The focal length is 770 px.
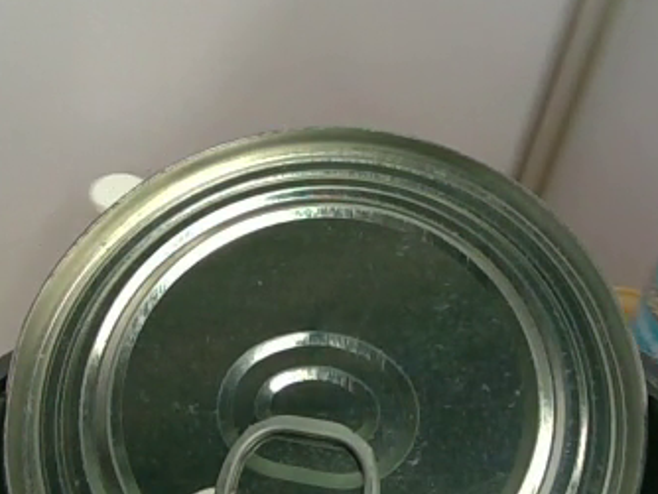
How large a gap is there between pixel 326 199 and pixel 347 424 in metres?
0.03

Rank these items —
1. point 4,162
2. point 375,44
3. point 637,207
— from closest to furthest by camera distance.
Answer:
point 4,162, point 375,44, point 637,207

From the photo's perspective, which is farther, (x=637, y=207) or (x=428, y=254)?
(x=637, y=207)

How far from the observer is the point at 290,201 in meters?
0.11

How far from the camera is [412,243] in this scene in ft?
0.34

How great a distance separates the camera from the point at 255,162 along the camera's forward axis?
0.11 meters

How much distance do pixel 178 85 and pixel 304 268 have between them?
42.7 cm

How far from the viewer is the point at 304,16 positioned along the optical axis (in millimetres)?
505

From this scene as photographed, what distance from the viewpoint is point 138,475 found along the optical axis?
0.10 metres

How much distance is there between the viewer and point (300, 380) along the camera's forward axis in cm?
10.0

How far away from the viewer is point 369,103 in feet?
1.88

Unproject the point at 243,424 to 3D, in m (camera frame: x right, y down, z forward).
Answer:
(-0.011, 0.022, 0.098)

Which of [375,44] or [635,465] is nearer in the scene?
[635,465]

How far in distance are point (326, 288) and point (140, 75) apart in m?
0.42

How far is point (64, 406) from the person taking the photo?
9.7cm

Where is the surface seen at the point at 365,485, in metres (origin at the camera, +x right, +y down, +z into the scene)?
(0.004, 0.027, 0.089)

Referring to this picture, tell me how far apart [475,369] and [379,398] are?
1.3cm

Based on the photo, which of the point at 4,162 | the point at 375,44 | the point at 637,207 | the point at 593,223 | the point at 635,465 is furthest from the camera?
the point at 593,223

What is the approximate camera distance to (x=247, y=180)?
107 millimetres

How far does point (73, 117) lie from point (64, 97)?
1.5 cm

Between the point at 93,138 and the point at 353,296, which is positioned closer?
the point at 353,296

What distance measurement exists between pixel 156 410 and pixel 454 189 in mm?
49

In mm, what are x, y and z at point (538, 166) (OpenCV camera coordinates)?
(179, -69, 656)
